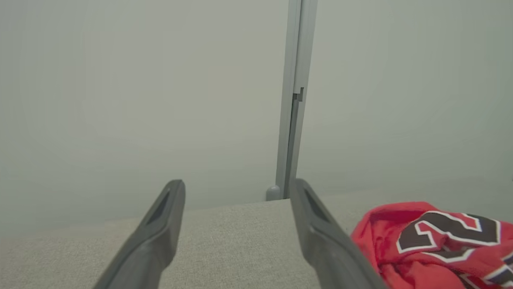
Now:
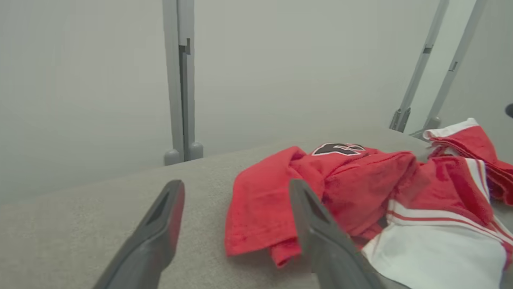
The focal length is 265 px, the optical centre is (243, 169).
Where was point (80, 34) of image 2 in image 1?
[217, 84]
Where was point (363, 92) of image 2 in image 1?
[479, 142]
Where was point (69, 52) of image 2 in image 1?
[207, 98]
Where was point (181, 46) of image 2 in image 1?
[295, 94]
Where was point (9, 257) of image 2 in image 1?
[173, 257]
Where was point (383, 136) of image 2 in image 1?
out of view
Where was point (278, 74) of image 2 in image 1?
[384, 120]
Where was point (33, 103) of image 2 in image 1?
[173, 137]
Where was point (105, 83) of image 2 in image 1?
[229, 124]
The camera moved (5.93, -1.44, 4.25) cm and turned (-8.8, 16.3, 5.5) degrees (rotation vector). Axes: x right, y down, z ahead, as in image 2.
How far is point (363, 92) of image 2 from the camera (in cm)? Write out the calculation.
Same point in image 1: (479, 142)
Lens distortion: too large to triangulate
Estimated depth ~ 98.0 cm
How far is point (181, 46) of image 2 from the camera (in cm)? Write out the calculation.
Same point in image 1: (295, 94)
Lens distortion: small
Without the rotation = (295, 94) rotated by (8.8, -16.3, -5.5) degrees = (210, 47)
Shift in x = 210 - 181 = 29 px
Pixels from centre = 210 - 243 = -33 px
Depth = (focal length * move right - pixels from centre * move ahead) / shift = (265 * 5.93 - (-33) * 4.25) / 29 = (1571.45 - (-140.25)) / 29 = 1711.7 / 29 = 59.0 cm
